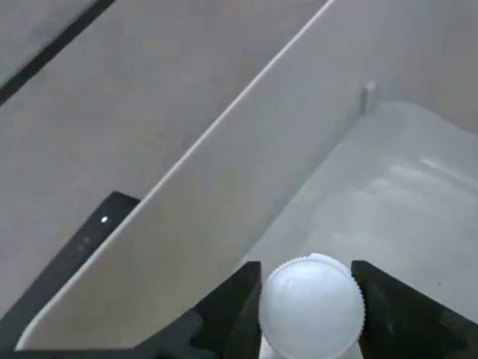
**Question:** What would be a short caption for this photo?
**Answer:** Gripper holding a capped object by a bin

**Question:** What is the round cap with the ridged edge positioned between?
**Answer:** two black gripper fingers

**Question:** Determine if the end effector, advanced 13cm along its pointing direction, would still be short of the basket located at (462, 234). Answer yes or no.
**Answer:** no

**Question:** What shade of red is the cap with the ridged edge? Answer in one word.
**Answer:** White

